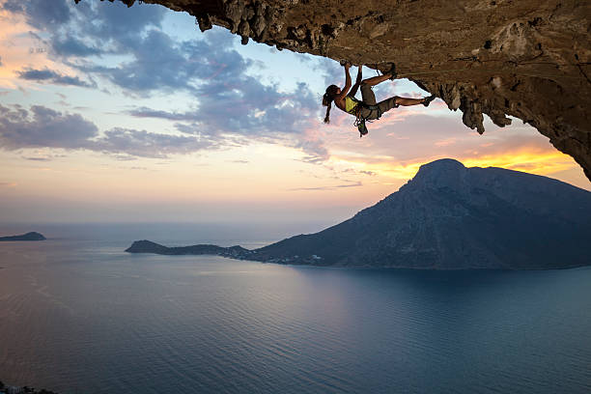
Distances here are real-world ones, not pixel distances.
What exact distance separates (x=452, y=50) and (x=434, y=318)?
52.7 meters

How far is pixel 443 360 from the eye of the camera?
34.6 metres

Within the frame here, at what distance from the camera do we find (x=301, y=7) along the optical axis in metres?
4.02

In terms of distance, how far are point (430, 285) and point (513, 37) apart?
79402 millimetres

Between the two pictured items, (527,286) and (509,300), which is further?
(527,286)

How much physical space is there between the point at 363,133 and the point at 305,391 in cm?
2723

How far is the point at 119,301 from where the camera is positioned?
54406 millimetres

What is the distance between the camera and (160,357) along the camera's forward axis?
33.2 meters

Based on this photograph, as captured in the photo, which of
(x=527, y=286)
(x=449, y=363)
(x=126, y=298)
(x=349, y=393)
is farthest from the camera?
(x=527, y=286)

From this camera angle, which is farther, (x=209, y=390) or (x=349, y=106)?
(x=209, y=390)

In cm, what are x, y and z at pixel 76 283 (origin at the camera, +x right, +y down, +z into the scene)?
(-4696, 1856, 6844)

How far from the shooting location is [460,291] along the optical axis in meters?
68.9

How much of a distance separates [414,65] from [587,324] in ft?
183

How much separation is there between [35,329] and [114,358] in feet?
52.1

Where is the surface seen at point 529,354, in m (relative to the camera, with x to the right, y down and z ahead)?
(24.80, 16.72, 33.75)

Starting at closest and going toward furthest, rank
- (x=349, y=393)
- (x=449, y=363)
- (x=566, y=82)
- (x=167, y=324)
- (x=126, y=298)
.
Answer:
(x=566, y=82) < (x=349, y=393) < (x=449, y=363) < (x=167, y=324) < (x=126, y=298)

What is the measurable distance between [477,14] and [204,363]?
3645 cm

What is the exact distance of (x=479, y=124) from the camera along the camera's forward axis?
6730 millimetres

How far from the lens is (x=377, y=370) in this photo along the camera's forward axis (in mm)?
31406

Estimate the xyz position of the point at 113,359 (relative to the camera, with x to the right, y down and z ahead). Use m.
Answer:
(-18.76, 16.77, 32.84)

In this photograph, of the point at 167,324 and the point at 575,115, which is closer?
the point at 575,115

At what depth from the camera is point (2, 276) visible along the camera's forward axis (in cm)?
7656

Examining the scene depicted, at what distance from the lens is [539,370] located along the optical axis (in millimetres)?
30266
